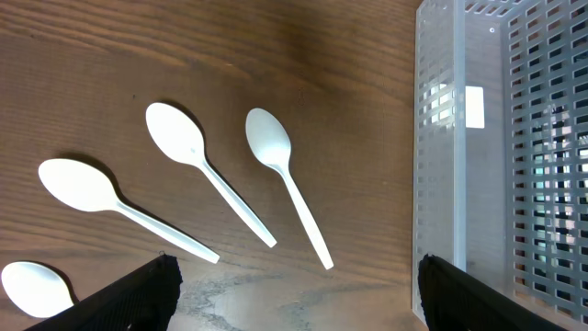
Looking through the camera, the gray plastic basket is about 0.315 meters away.
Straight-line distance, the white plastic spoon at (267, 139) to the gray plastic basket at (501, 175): 0.250 meters.
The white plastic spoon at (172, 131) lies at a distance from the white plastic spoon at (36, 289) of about 0.178 meters.
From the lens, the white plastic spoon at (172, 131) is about 0.273 meters away.
